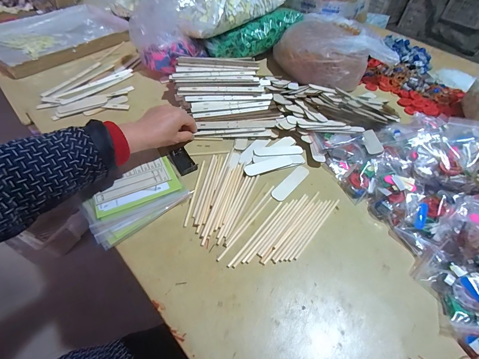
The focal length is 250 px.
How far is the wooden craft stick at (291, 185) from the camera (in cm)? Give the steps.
Opposite edges: (274, 199), (305, 167)
Actual size ~ 8.6 cm
Apparent size = sqrt((305 - 274)**2 + (199 - 167)**2) = 45 px
Distance from the camera = focal length * actual size / apparent size = 250 * 8.6 / 45 = 47.8 cm
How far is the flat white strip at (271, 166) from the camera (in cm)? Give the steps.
Opposite edges: (244, 172), (291, 159)
Actual size ~ 9.7 cm
Apparent size = sqrt((291 - 244)**2 + (172 - 159)**2) = 49 px
Distance from the camera = focal length * actual size / apparent size = 250 * 9.7 / 49 = 49.5 cm
